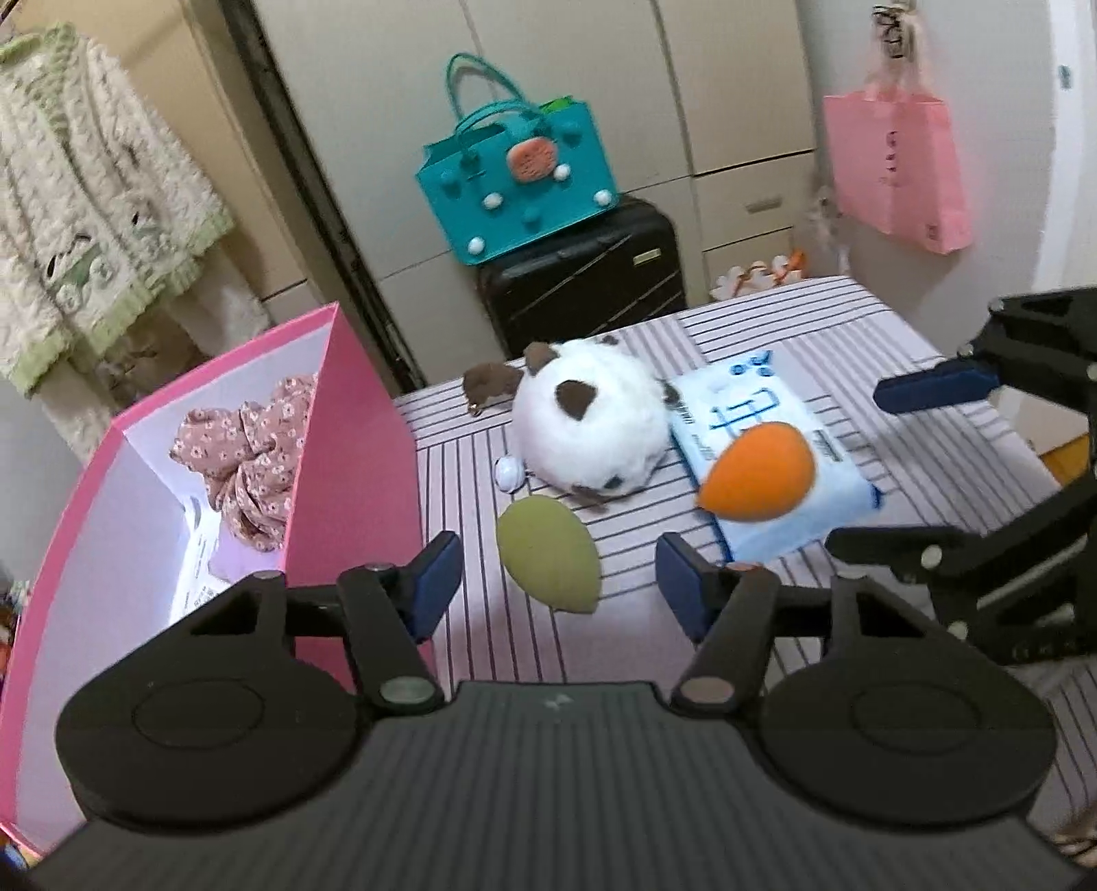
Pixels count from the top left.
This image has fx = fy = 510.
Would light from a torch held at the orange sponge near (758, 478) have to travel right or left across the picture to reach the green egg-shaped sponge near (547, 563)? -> left
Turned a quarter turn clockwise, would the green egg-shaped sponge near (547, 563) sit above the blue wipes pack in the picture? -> yes
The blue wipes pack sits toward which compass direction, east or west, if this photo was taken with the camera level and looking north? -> east
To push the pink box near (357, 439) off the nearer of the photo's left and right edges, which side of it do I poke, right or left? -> right
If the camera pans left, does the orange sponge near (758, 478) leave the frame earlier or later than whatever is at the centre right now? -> earlier
